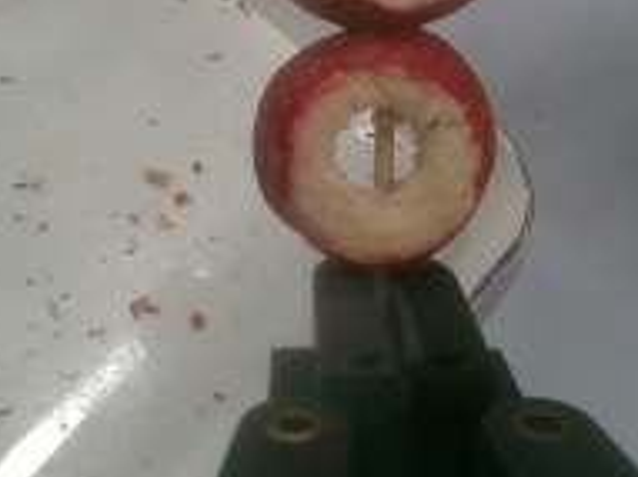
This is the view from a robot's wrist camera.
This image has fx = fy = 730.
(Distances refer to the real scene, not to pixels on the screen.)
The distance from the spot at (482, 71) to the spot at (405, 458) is one hundred sixty-four millimetres.
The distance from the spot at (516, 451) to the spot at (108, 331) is ninety-four millimetres.
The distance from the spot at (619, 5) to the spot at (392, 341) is two hundred twenty millimetres.
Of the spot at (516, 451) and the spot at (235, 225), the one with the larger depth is the spot at (235, 225).
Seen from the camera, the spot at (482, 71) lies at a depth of two hundred nineteen millimetres.
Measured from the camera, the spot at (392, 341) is eighty-seven millimetres away.
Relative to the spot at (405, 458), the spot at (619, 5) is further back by one hundred eighty-one millimetres.
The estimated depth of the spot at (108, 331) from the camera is one hundred thirty-nine millimetres.
